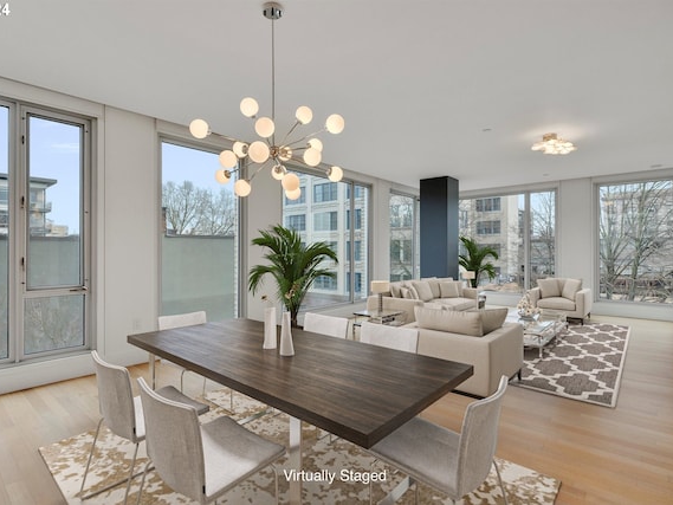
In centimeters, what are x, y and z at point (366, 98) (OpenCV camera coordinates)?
(28, -148, 355)

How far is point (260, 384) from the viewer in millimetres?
1604

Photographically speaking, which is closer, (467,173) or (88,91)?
(88,91)

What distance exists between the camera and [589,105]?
3710 mm

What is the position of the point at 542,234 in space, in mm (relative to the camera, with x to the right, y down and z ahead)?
(4552, -392, 8171)

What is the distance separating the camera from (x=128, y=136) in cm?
395

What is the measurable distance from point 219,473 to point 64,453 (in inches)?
62.8

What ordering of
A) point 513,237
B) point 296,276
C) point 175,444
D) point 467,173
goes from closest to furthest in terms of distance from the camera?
point 175,444
point 296,276
point 467,173
point 513,237

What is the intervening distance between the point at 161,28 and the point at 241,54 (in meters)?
0.55

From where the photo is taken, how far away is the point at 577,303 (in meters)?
6.22

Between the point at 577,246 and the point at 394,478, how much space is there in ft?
24.1

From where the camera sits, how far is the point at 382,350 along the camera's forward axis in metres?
2.16

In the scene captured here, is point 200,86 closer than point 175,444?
No

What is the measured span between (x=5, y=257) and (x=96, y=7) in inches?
96.9

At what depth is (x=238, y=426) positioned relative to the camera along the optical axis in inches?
70.2

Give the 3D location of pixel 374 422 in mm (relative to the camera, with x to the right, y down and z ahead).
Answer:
(129, 583, 1260)

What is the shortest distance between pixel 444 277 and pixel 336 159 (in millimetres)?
3307

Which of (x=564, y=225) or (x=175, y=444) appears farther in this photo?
(x=564, y=225)

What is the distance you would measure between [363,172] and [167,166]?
138 inches

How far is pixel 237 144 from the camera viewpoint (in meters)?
2.33

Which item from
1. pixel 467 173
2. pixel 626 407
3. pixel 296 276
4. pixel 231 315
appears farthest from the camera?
pixel 467 173

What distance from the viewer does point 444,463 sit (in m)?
1.49

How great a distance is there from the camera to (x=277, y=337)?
2.44 meters
